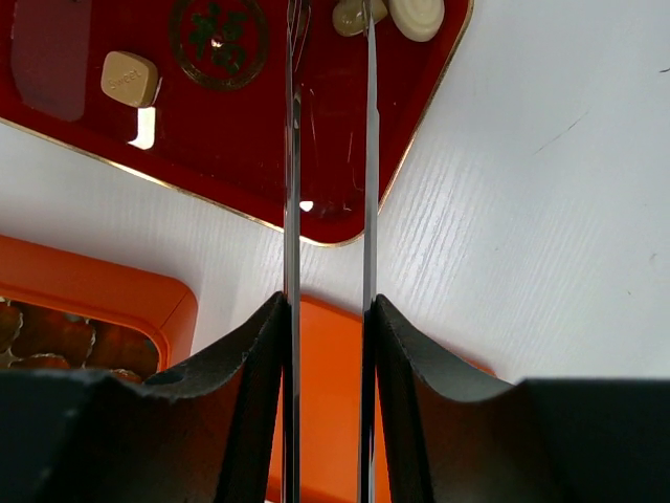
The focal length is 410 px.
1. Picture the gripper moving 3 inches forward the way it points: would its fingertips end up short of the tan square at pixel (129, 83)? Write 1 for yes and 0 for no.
1
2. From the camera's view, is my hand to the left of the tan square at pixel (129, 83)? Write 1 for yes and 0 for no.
0
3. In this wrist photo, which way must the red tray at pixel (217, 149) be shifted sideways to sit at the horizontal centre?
right
